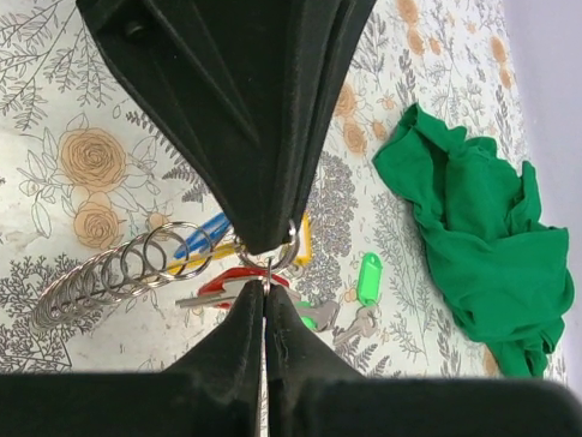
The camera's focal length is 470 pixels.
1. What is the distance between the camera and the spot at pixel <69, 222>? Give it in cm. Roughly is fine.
26
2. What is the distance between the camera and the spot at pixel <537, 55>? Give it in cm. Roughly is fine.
68
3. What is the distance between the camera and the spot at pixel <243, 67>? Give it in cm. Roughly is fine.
12
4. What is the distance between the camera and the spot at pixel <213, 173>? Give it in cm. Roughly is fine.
14
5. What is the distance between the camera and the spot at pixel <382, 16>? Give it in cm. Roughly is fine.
50
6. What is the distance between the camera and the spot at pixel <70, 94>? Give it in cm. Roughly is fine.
27
